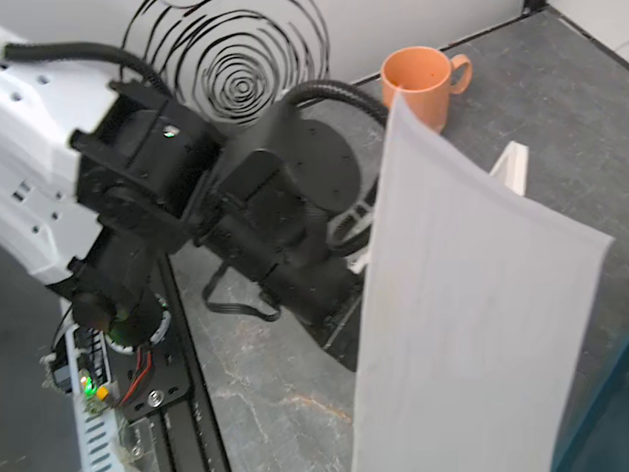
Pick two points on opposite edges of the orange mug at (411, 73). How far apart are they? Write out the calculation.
True span ≈ 9.7 cm
Edge pixels: (385, 60), (451, 93)
Apparent span = √((451 − 385)² + (93 − 60)²) = 74 px
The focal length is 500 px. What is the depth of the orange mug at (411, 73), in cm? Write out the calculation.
Depth = focal length × true span ÷ apparent span = 500 × 9.7 ÷ 74 = 65.5 cm
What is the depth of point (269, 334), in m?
0.549
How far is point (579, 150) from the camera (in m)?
0.660
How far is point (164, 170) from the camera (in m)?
0.298
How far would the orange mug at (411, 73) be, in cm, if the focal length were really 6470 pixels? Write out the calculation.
Depth = focal length × true span ÷ apparent span = 6470 × 9.7 ÷ 74 = 848.1 cm
